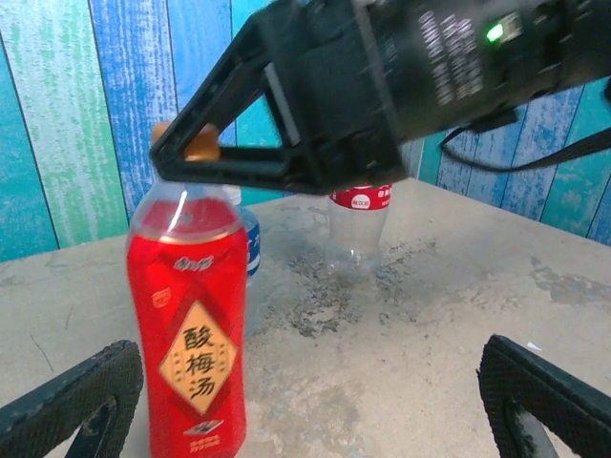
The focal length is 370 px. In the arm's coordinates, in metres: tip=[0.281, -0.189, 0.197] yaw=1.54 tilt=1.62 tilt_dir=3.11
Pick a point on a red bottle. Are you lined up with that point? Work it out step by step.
Red bottle: pixel (187, 240)
Where the gripper would land, going straight down: below the picture
Error right in the picture ≈ -0.055 m
Error up in the picture ≈ 0.078 m
Picture right, in the arm's axes = (cos(yaw), sin(yaw)) = (cos(1.54), sin(1.54)) = (0.031, 1.000)
Picture up, in the arm's axes = (-sin(yaw), cos(yaw)) = (-1.000, 0.031)
Move = error right × picture right + error up × picture up = -0.055 × (0.031, 1.000) + 0.078 × (-1.000, 0.031) = (-0.080, -0.053) m
Target = tip + move = (0.281, -0.189) + (-0.080, -0.053) = (0.201, -0.242) m
Length of the move = √((-0.080)² + (-0.053)²) = 0.096 m
Lined up (within 0.02 m)? 0.096 ≥ 0.02, so no
